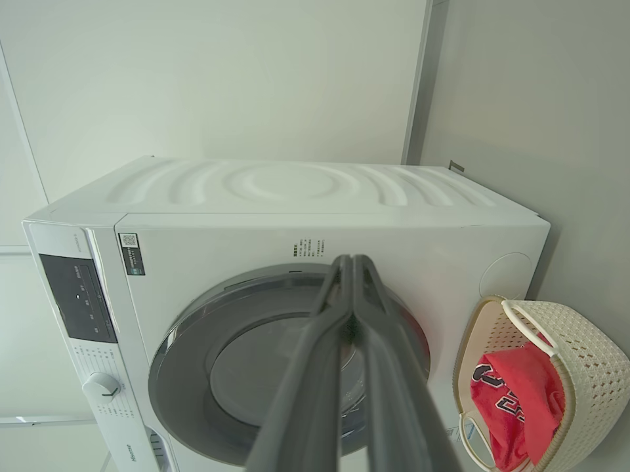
Prompt: The surface at (113, 374) is further than the surface at (565, 145) by how much? Roughly is fine. Don't use digits.
Response: Ten centimetres.

Prompt: Which is closer to where the photo was taken from, the surface at (21, 415) or the surface at (523, 162)?
Response: The surface at (523, 162).

Prompt: please estimate depth for the surface at (75, 444)
Roughly is fine. Don't use digits.
Response: One hundred thirty centimetres.

Prompt: Quick one: depth of the surface at (147, 347)? Roughly is fine. Don't use digits.
Response: Fifty-three centimetres.

Prompt: distance camera the surface at (144, 452)
Roughly is fine. Don't use digits.
Response: Sixty centimetres.

Prompt: distance from the surface at (523, 162) to the surface at (144, 452)? Roughly is fine. Don't use digits.
Response: Eighty-nine centimetres.

Prompt: Distance of the surface at (147, 347) relative to the surface at (75, 444)? Roughly is fine. Don't use digits.
Response: One hundred twenty-five centimetres.

